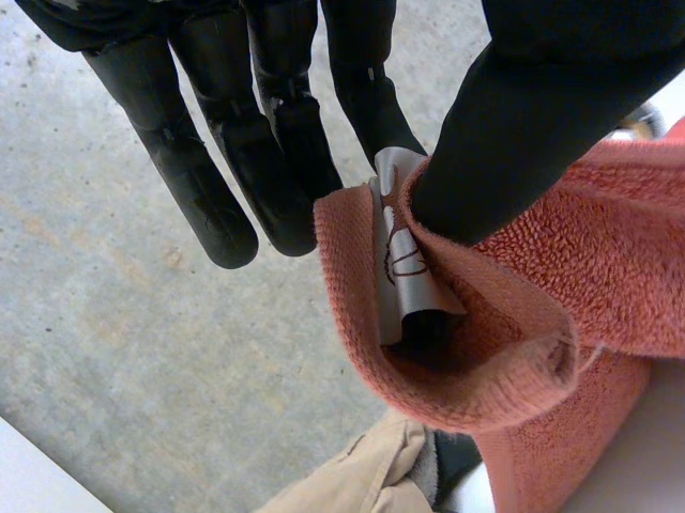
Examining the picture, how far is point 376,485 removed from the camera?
284 mm

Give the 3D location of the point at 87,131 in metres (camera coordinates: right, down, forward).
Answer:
(-0.391, -0.196, 0.636)

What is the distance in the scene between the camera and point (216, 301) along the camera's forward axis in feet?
2.104

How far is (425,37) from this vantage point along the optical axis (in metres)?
0.723

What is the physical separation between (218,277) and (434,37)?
0.546 m

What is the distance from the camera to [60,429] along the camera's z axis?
59.9cm

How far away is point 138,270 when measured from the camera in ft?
2.066

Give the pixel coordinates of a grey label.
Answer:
(399, 257)

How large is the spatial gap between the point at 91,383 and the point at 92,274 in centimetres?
16.0

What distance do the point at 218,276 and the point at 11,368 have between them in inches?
12.46

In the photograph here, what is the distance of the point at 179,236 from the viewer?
0.642m

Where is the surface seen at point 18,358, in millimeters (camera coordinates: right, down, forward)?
(-467, 142, 598)

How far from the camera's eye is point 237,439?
63.0cm

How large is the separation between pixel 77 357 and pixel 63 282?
0.368 feet

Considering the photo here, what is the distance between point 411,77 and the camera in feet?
2.340
